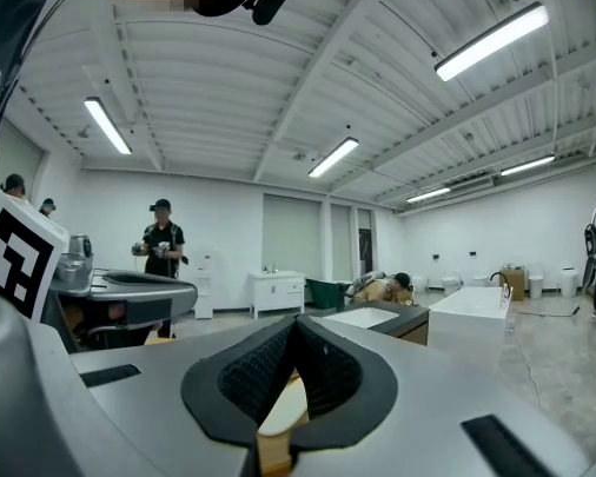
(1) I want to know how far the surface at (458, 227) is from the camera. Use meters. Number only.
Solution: 3.687
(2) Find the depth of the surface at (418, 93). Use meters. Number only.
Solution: 1.404
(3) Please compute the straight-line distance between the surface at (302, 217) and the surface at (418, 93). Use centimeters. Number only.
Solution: 319.9
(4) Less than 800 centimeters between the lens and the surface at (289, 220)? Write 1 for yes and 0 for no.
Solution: 1
